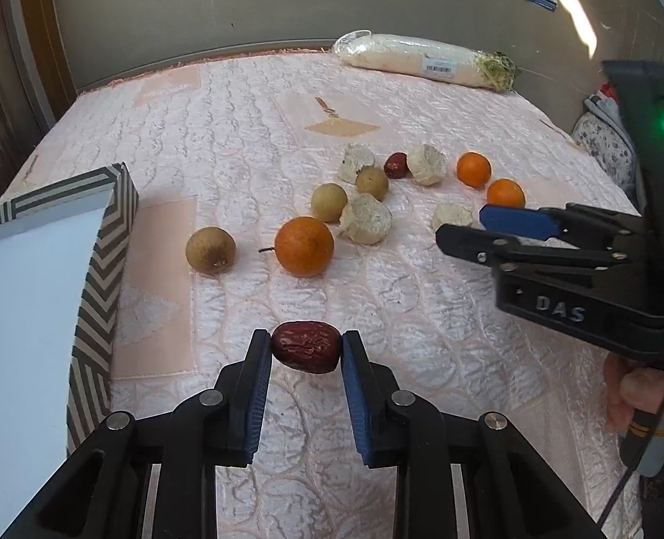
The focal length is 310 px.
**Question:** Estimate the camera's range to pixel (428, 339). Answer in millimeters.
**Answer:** Its depth is about 157 millimeters.

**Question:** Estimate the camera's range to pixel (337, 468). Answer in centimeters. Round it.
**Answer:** Roughly 12 centimeters.

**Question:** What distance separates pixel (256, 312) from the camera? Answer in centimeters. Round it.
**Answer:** 16 centimeters from the camera.

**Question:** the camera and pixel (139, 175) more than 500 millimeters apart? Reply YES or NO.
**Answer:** NO

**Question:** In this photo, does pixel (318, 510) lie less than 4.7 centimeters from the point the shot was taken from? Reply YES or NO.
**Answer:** NO

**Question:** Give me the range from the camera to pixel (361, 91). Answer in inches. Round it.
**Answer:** I'd estimate 14 inches.

